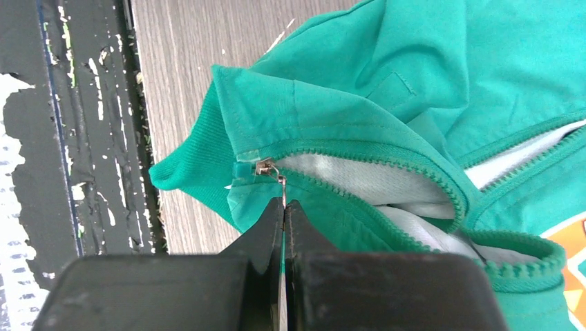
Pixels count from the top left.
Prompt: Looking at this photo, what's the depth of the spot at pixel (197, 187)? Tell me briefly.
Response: 20.0 centimetres.

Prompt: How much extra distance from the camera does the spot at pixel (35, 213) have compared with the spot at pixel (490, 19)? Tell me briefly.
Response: Around 4.8 centimetres deeper.

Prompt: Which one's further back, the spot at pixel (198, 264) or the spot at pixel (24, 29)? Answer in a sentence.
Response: The spot at pixel (24, 29) is further.

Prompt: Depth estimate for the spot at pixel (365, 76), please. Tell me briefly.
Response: 21.0 centimetres or so.

